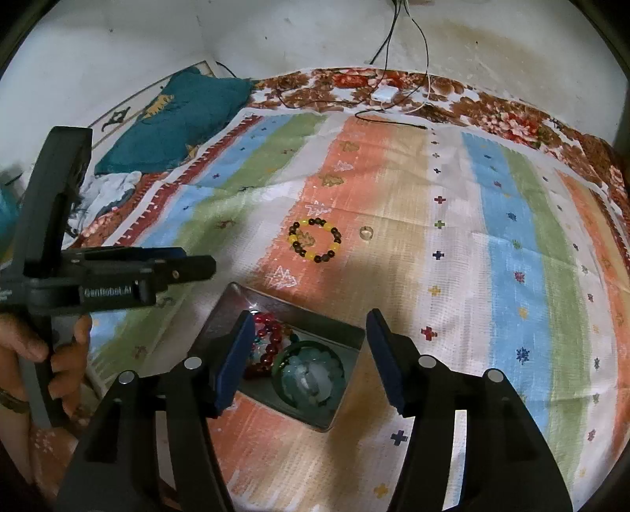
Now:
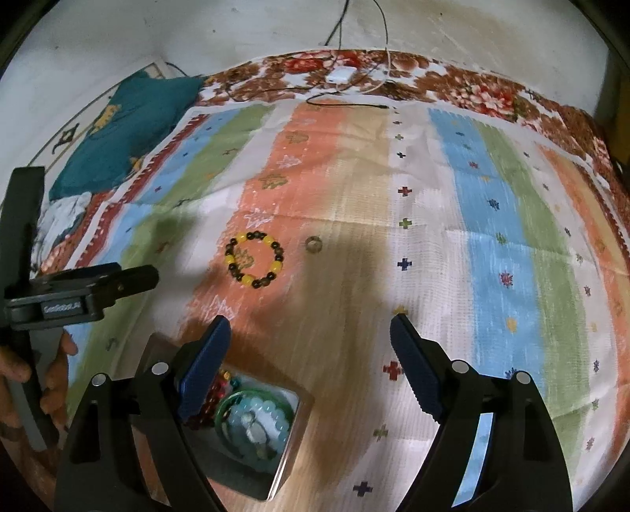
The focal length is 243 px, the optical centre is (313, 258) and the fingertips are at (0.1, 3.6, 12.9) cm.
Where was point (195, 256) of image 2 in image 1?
[259, 234]
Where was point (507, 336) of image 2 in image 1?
[519, 321]
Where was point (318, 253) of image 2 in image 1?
[369, 240]
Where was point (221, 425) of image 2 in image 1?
[277, 375]
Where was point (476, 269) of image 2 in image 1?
[494, 265]
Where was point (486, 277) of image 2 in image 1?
[502, 272]
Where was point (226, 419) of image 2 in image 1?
[282, 370]
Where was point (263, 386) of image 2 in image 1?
[320, 340]
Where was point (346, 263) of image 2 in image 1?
[392, 250]
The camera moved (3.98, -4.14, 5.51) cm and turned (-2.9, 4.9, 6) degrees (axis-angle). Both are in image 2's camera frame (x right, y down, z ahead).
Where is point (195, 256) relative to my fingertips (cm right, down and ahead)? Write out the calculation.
Same point in image 1: (259, 234)
Lens distortion: too large to triangulate
Depth by eye ≈ 29.5 cm
Right of the camera ≈ -15.7 cm
Down from the camera ≈ -0.3 cm
From the fingertips = (right, down, depth) − fingertips = (-15.7, -0.3, 29.5) − (0.1, 3.6, 12.9) = (-15.8, -3.9, 16.6) cm
Between the fingers? no
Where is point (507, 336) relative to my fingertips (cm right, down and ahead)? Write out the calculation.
Same point in image 1: (519, 321)
Lens distortion: too large to triangulate
Depth by eye ≈ 18.7 cm
Right of the camera ≈ 20.6 cm
Down from the camera ≈ 8.4 cm
From the fingertips = (right, down, depth) − fingertips = (20.6, 8.4, 18.7) − (0.1, 3.6, 12.9) = (20.5, 4.8, 5.8) cm
Between the fingers? no
